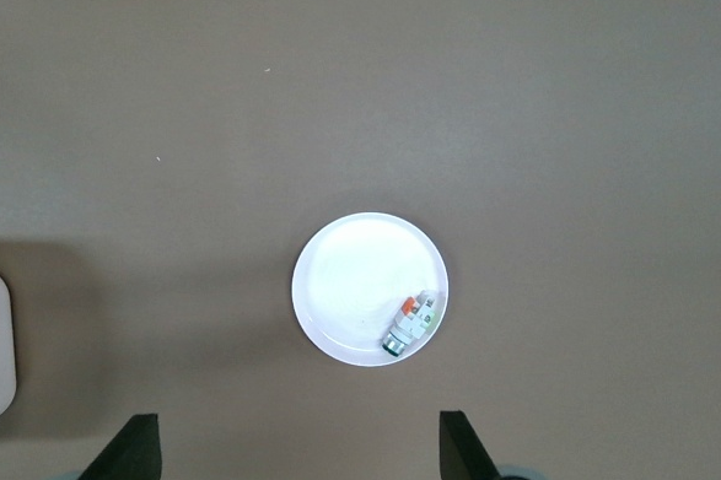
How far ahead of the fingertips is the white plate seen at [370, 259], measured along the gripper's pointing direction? Approx. 41.0 centimetres.
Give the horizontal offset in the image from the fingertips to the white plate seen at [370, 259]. For the white plate seen at [370, 259]: 6.2 centimetres right.
